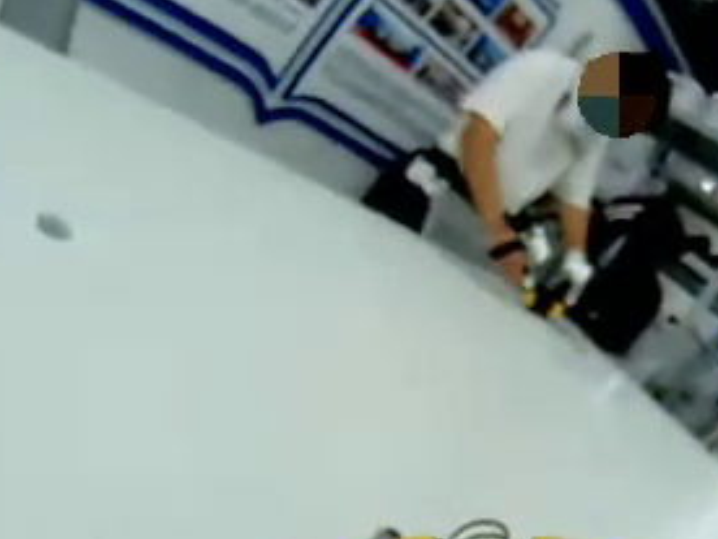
I'm wondering how far the person at x=547, y=149 is from the point at x=159, y=42. [meters] No need to be exact. Number only. Answer: 1.5
Checking: how far is the point at x=261, y=225 from the point at x=464, y=136? [meters] No need to be exact. Number only. Answer: 0.9
Is the person at x=547, y=149 at less than 0.7 m from the camera? Return a boolean. Answer: False
